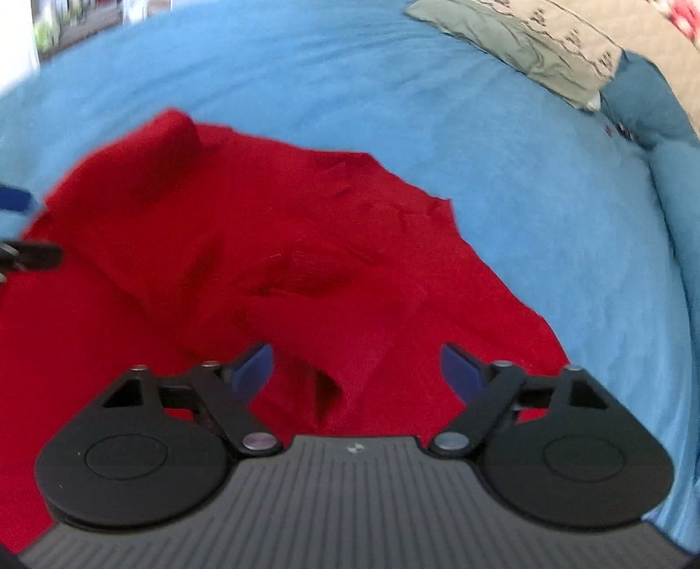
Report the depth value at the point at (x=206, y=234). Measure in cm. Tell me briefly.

I'd estimate 18.9 centimetres.

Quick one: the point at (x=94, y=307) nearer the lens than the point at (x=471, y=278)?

Yes.

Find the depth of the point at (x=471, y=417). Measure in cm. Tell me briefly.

The camera is 6.6 centimetres from the point at (x=471, y=417).

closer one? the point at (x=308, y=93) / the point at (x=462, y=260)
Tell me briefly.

That would be the point at (x=462, y=260).

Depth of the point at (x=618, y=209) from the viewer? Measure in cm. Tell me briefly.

Looks like 46.2 centimetres.

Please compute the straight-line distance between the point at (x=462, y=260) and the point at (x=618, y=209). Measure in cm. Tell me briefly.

That's roughly 47.7 centimetres.

